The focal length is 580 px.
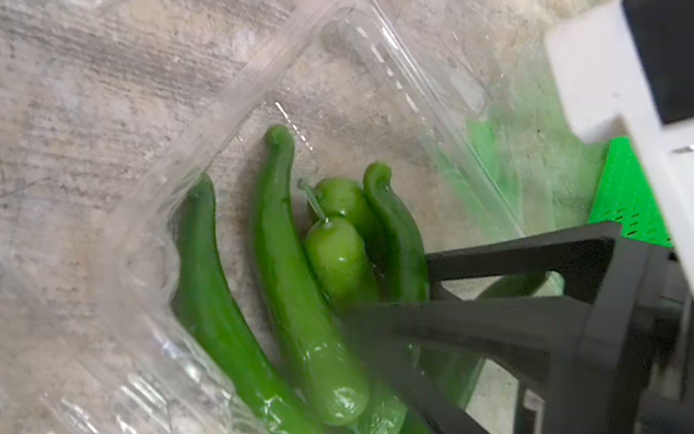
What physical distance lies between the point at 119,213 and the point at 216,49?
7.2 cm

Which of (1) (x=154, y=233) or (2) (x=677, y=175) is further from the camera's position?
(1) (x=154, y=233)

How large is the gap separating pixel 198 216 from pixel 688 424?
14.0cm

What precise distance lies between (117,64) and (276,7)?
8.0cm

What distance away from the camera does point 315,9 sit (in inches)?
10.22

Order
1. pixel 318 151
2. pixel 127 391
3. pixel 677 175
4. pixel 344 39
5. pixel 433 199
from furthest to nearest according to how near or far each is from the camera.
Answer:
pixel 433 199, pixel 344 39, pixel 318 151, pixel 127 391, pixel 677 175

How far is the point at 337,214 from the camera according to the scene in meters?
0.214

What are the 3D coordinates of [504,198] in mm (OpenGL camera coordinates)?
(90, 12, -342)

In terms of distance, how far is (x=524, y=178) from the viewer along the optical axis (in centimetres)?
36.2

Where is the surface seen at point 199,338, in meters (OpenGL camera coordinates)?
(-0.045, -0.034, -0.182)

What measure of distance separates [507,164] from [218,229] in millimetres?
204

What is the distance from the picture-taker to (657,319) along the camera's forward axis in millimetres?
155

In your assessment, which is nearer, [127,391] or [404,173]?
[127,391]

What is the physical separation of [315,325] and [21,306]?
0.086 metres

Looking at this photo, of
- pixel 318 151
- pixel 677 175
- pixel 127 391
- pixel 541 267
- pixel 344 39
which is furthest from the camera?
pixel 344 39

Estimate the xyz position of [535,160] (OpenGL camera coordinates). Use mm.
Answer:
(120, 36, -377)

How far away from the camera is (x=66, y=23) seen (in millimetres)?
179

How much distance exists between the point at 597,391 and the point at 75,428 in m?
0.136

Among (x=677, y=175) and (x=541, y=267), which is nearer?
(x=677, y=175)

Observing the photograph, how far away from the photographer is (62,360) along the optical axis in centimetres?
16.6

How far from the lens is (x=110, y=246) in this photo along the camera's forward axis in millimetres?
180

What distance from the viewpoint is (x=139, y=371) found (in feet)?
0.594

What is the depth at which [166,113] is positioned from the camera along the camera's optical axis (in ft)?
0.654
